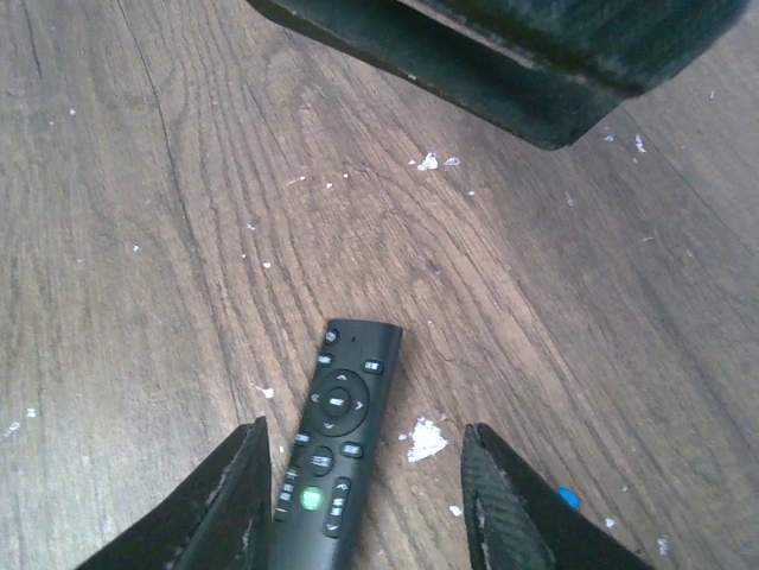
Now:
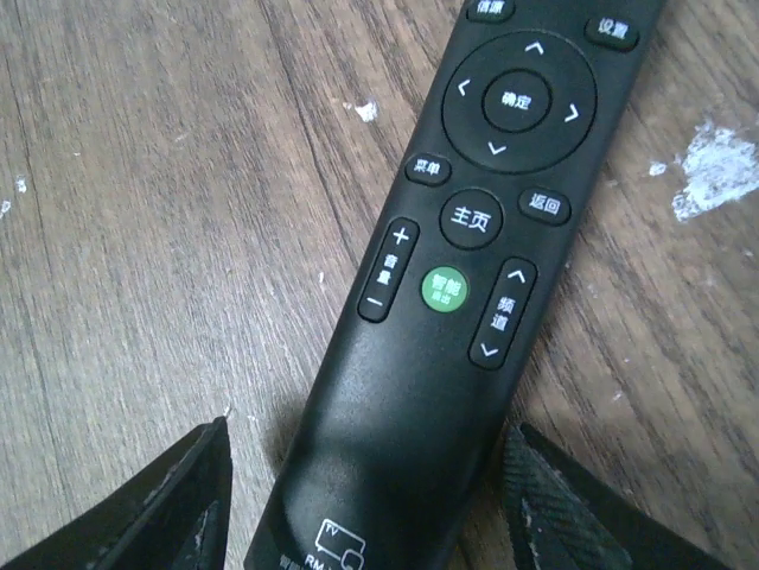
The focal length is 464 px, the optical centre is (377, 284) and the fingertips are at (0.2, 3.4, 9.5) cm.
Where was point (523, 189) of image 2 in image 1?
[341, 443]
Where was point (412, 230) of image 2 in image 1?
[296, 470]
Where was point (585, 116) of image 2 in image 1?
[364, 406]
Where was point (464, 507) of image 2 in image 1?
out of view
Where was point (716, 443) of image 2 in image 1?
out of view
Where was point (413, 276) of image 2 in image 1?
[297, 493]
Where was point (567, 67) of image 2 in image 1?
[356, 384]
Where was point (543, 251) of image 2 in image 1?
[352, 472]
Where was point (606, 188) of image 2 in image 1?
[381, 445]
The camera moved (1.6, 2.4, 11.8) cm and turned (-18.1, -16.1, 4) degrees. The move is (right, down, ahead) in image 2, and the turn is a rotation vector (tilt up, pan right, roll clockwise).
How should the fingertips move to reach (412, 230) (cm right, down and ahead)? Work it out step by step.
Same point in image 1: (296, 470)
Lens distortion: small
With the camera's turn undone = (296, 470) rotated by (18.1, 16.1, -4) degrees = (437, 313)
Shift in y = 313 - 230 = 83 px
Pixels from centre = 313 - 284 = 29 px
Depth = (focal length * move down - pixels from centre * move ahead) / shift = (464 * 2.4 - 29 * 11.8) / 83 = (1113.6 - 342.2) / 83 = 771.4 / 83 = 9.3 cm
Right of the camera = (x - centre x) * depth / focal length = (412 - 377) * 9.3 / 464 = 0.7 cm
Down from the camera = (y - centre y) * depth / focal length = (230 - 284) * 9.3 / 464 = -1.1 cm
Offset = (right, down, depth) - fingertips = (0.7, -1.1, 9.3) - (0.2, 3.4, 9.5) = (0.5, -4.5, -0.2) cm
Between the fingers? no
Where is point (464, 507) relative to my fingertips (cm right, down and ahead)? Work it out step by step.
Same point in image 1: out of view, so can't triangulate
Depth ~ 8.8 cm
Right of the camera = (x - centre x) * depth / focal length = (464 - 377) * 8.8 / 464 = 1.7 cm
Down from the camera = (y - centre y) * depth / focal length = (507 - 284) * 8.8 / 464 = 4.2 cm
Offset = (right, down, depth) - fingertips = (1.7, 4.2, 8.8) - (0.2, 3.4, 9.5) = (1.5, 0.8, -0.7) cm
Between the fingers? yes
